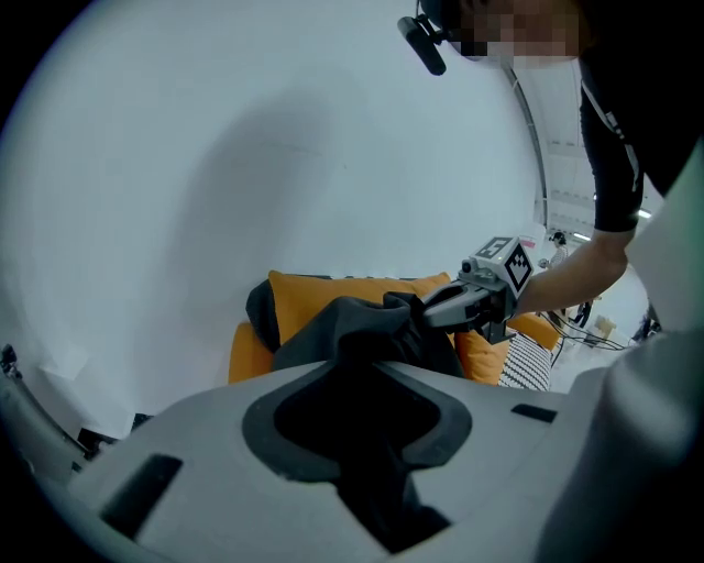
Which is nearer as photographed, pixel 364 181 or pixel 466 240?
pixel 364 181

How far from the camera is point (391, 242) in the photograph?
50.4cm

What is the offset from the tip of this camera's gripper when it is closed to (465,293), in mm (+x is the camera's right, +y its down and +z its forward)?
(161, -36, 111)

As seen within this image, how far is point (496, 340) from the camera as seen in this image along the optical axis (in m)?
0.22

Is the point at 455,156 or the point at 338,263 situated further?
the point at 455,156

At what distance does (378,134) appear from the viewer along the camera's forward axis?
37.7 cm

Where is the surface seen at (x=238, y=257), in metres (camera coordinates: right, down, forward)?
(-0.244, -0.050, 0.312)

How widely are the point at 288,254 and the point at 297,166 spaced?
20.0 centimetres

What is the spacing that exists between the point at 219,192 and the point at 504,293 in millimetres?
515

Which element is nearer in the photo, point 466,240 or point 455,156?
point 455,156

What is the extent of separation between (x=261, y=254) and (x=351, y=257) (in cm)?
23.0

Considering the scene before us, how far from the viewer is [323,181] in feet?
1.16

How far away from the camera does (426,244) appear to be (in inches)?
23.01

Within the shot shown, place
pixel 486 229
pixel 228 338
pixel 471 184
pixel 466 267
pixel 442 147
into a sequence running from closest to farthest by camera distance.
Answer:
pixel 466 267 → pixel 228 338 → pixel 442 147 → pixel 471 184 → pixel 486 229

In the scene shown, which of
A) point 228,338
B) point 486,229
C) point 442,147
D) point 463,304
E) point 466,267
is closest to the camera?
point 463,304

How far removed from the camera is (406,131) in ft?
1.36

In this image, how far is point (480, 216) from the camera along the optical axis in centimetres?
72.5

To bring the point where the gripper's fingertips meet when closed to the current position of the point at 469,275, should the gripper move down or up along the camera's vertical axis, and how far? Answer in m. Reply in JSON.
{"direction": "up", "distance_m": 0.063}

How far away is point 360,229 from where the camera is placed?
441mm

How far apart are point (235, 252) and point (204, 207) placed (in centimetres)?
11.3

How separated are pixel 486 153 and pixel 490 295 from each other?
1129mm

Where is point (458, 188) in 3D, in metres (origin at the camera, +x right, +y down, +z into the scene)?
(0.450, -0.398, 0.588)

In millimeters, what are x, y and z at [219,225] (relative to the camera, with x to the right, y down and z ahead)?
(-268, -112, 273)

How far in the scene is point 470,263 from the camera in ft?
0.78

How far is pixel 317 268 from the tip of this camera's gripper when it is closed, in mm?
331

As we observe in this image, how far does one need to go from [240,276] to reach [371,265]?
346 mm

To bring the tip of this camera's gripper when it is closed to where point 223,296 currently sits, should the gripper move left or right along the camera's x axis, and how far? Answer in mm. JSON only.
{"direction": "left", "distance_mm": 293}
